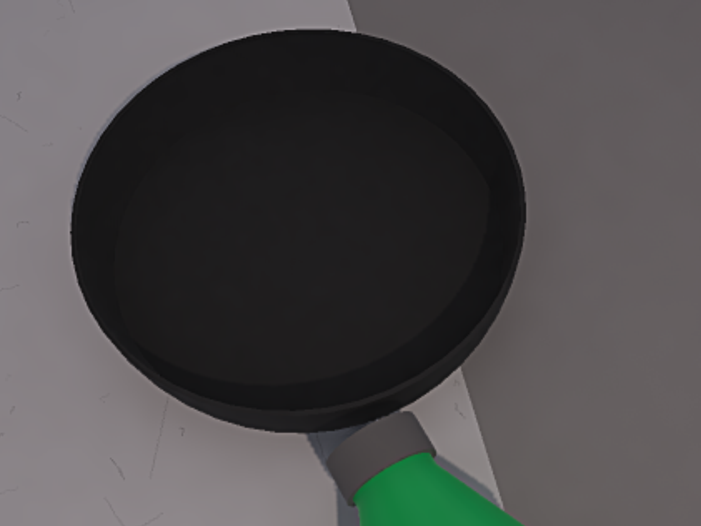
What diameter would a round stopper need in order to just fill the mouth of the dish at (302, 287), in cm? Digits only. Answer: 14.7
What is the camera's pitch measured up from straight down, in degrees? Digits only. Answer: 29
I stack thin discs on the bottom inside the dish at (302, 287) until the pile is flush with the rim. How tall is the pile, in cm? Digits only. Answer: 2.8
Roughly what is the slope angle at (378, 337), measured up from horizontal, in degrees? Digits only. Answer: 0
